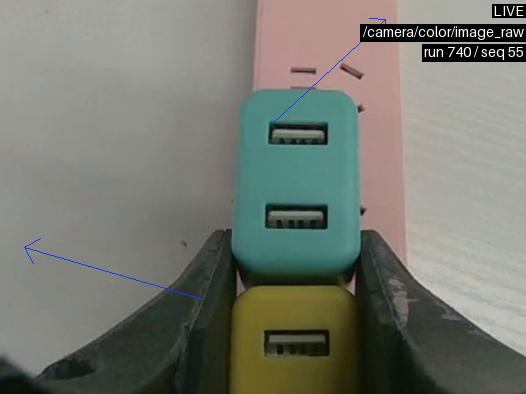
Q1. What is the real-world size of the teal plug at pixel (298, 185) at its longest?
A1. 40mm

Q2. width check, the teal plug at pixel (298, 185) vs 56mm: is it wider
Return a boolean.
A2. False

